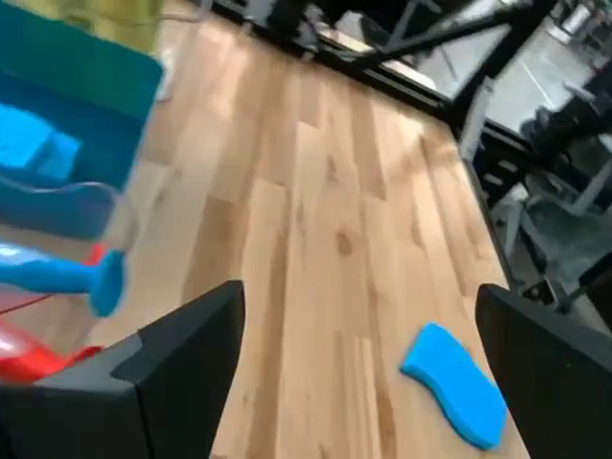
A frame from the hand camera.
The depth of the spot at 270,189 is 0.46 m.
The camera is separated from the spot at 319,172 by 0.52 m.
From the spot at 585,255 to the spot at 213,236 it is 2.41 m.
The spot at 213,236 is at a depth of 0.39 m.
